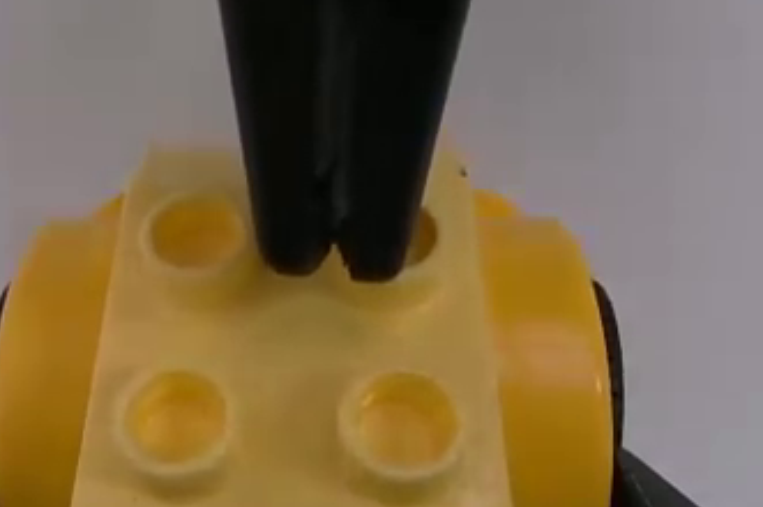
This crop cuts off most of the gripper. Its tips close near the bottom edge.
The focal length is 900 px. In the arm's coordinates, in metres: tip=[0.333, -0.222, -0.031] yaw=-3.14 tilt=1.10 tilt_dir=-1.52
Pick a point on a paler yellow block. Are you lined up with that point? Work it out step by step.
Paler yellow block: at (291, 425)
Where the gripper would land if lowered straight down: (291, 505)
Gap right in the picture ≈ 0.003 m
Gap up in the picture ≈ -0.005 m (measured parallel to the ground, though from here the point appears above the landing spot)
Picture right, in the arm's axes = (cos(yaw), sin(yaw)) = (cos(-3.14), sin(-3.14)) = (-1.000, -0.002)
Picture up, in the arm's axes = (-sin(yaw), cos(yaw)) = (0.002, -1.000)
Move = gap right × picture right + gap up × picture up = 0.003 × (-1.000, -0.002) + (-0.005) × (0.002, -1.000) = (-0.003, 0.005) m
New position = tip + move = (0.333, -0.222) + (-0.003, 0.005) = (0.330, -0.217) m
Distance to move = √((-0.003)² + 0.005²) = 0.006 m
Lined up (within 0.02 m)? 0.006 < 0.02, so yes
